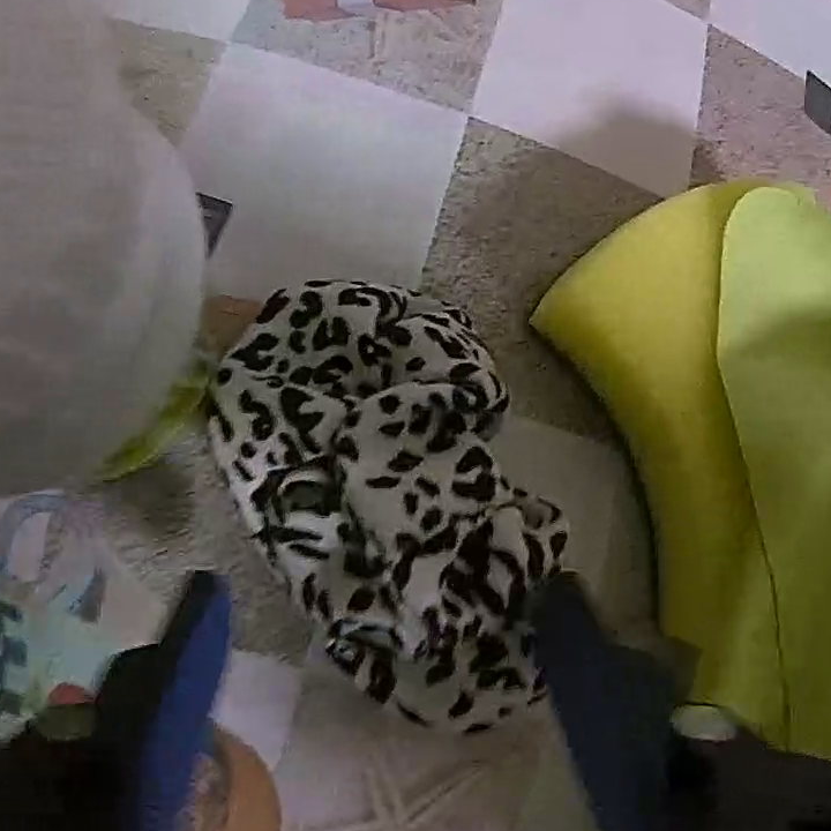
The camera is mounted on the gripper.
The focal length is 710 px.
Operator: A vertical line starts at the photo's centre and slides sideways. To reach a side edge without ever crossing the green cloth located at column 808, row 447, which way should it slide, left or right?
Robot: Left.
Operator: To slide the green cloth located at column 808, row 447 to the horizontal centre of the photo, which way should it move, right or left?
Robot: Left.
